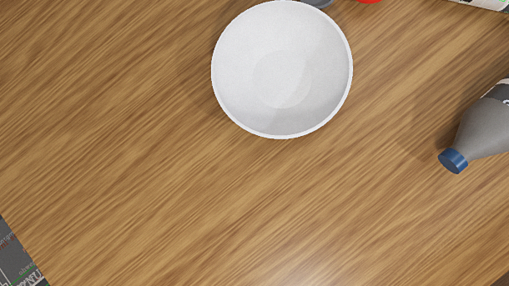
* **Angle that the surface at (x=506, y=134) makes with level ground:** 30°
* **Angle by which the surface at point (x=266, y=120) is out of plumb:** 50°
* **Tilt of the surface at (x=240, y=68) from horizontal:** 37°
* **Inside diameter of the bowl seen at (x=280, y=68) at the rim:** 16 centimeters
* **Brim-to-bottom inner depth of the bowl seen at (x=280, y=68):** 4 centimeters
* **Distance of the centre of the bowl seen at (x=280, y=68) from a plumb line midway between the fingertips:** 18 centimeters
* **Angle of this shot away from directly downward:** 8°
